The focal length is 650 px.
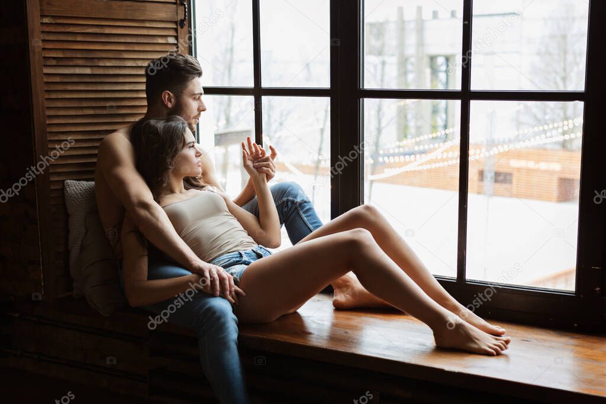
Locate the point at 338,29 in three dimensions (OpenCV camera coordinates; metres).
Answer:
(0.13, -0.64, 2.43)

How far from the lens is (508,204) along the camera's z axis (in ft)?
7.38

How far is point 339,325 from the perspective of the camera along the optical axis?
2.22 metres

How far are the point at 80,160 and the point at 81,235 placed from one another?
0.29 m

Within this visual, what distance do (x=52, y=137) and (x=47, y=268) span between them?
0.51 metres

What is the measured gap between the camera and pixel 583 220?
212cm

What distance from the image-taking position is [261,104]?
2646 millimetres

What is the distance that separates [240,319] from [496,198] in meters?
0.97

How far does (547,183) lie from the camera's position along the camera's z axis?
2172mm

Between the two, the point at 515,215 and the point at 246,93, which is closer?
the point at 515,215

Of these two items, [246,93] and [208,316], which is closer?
[208,316]

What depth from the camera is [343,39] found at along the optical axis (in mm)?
2426

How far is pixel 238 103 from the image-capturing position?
8.87 ft

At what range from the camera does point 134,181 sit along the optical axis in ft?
7.34

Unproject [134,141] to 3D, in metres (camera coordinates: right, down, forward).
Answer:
(-0.61, -0.22, 2.35)

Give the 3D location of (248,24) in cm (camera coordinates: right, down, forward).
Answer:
(-22, -71, 262)

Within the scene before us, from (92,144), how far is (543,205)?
5.51 ft

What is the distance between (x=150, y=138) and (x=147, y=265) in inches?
17.4

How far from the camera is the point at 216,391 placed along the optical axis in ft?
6.54

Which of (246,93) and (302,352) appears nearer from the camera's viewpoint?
(302,352)

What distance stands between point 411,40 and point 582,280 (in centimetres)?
101
